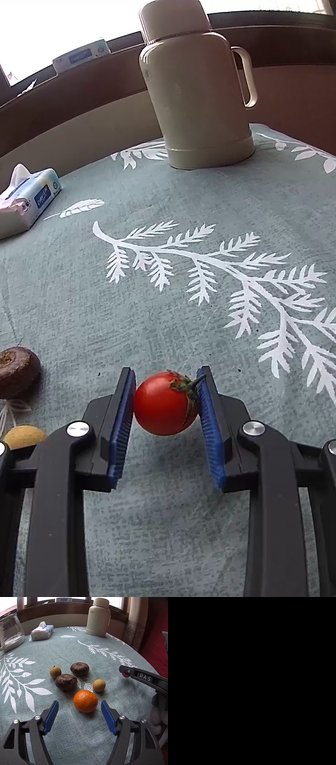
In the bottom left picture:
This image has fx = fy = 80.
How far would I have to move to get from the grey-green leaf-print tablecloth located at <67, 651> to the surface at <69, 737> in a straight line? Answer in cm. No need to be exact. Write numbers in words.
twenty-four centimetres
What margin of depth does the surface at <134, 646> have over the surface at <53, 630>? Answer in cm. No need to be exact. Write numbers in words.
forty-three centimetres
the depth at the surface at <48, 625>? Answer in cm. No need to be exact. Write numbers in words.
thirty-three centimetres
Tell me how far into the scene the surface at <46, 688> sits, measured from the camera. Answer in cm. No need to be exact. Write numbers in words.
fifteen centimetres
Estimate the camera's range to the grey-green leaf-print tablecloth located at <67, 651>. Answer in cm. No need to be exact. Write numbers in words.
twenty-five centimetres
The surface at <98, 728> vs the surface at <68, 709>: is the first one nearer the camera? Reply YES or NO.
YES
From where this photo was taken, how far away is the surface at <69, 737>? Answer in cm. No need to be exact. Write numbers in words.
ten centimetres
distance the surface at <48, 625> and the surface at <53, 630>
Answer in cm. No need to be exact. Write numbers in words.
five centimetres
